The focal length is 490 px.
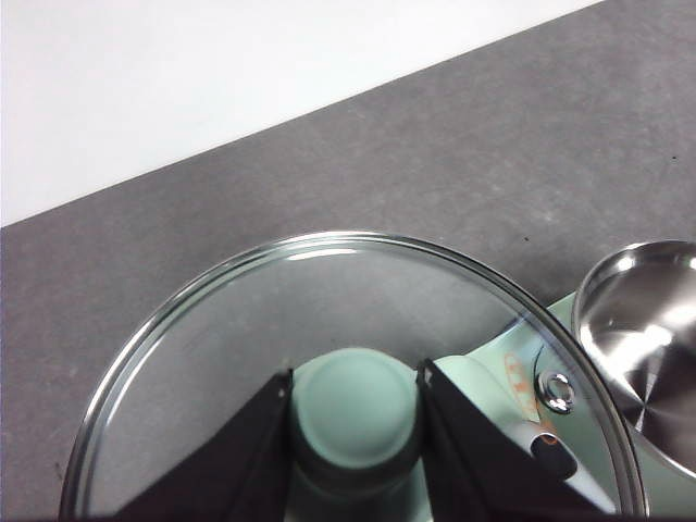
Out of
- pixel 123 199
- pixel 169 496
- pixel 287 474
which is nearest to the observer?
pixel 169 496

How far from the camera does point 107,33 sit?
1.407ft

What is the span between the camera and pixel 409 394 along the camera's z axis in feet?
0.350

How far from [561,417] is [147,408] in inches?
4.78

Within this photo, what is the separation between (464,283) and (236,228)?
0.375 m

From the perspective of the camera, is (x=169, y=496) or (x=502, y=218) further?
(x=502, y=218)

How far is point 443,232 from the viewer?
0.507 m

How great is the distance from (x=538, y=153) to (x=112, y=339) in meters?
0.486

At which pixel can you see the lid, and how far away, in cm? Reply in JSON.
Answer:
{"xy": [348, 327], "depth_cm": 16.4}

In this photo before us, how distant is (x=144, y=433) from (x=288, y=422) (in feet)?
0.201

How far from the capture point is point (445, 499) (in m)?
0.096

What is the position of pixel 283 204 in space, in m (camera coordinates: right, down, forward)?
(-0.078, -0.061, 0.528)

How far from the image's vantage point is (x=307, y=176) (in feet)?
1.814

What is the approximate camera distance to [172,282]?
472mm

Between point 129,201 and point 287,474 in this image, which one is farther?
point 129,201

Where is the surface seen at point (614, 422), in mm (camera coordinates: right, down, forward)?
(75, 47, 144)

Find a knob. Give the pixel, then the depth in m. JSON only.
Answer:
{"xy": [557, 389], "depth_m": 0.150}

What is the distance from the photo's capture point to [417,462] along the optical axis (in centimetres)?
10.4

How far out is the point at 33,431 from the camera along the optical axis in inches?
15.41
